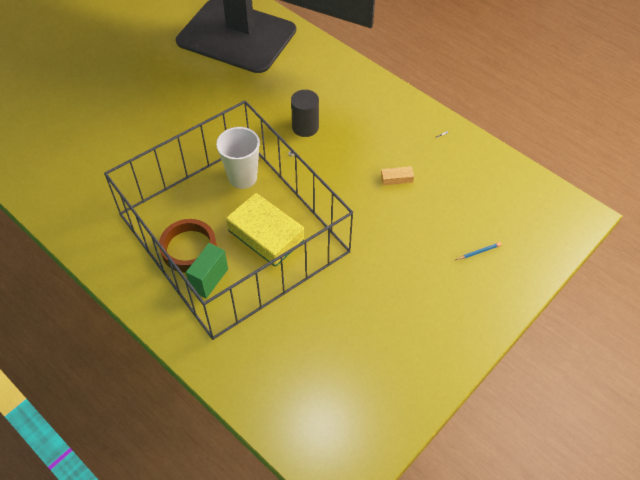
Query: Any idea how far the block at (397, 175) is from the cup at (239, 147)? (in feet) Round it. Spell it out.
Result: One foot.
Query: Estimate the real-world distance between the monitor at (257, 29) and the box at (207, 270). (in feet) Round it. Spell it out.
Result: Two feet.
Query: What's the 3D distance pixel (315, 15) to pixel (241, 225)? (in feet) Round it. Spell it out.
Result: Five feet.
